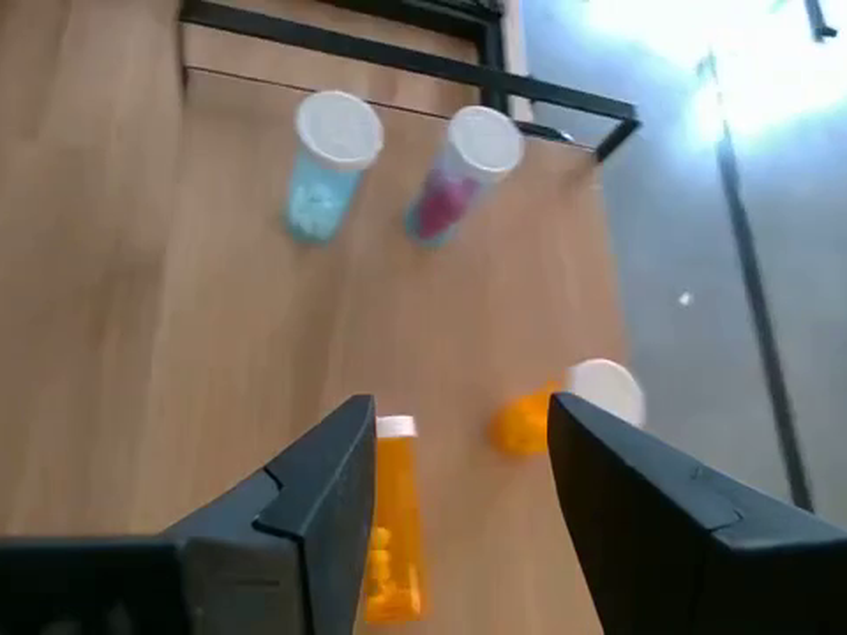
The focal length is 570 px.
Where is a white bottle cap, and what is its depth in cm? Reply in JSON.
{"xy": [600, 380], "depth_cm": 17.4}
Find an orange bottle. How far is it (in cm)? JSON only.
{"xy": [396, 572], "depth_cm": 13.8}
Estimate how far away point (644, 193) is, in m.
1.715
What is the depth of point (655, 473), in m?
0.072
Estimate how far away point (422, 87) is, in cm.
45.6
